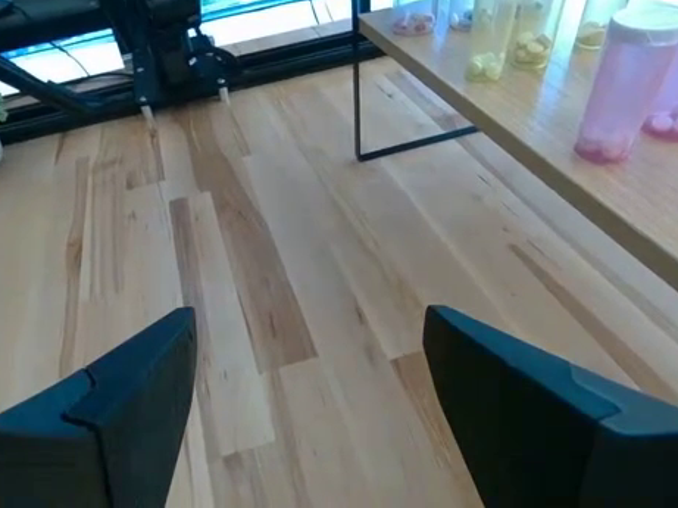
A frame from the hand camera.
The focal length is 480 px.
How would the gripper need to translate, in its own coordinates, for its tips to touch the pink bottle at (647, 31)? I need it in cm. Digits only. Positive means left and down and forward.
(-13.4, -6.9, 10.5)
